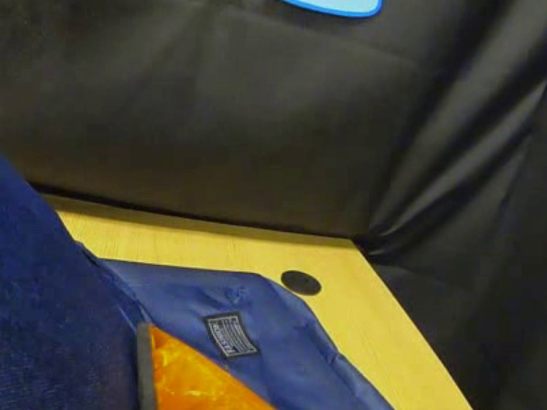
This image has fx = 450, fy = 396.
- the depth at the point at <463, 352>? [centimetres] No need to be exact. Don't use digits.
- eighty-one centimetres
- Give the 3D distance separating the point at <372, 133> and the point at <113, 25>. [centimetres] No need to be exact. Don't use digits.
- thirty-eight centimetres
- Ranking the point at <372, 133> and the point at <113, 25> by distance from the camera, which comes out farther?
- the point at <372, 133>
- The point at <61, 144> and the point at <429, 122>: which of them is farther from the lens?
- the point at <429, 122>
